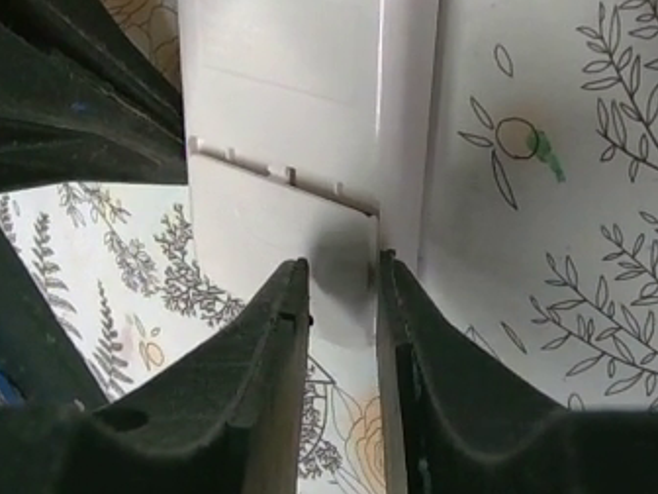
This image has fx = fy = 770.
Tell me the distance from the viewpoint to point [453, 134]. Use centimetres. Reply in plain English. The distance between the lens and point [453, 134] is 14.8 centimetres.
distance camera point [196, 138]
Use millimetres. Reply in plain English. The z-distance from the camera to point [196, 138] is 164 millimetres.
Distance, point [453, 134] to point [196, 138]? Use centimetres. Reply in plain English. Going straight from point [453, 134] to point [196, 138] covers 5.5 centimetres.
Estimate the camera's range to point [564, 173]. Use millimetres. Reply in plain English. In camera coordinates, point [564, 173] has a depth of 138 millimetres.
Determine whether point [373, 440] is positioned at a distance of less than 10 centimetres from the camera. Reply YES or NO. NO
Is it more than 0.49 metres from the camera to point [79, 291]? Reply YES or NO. NO
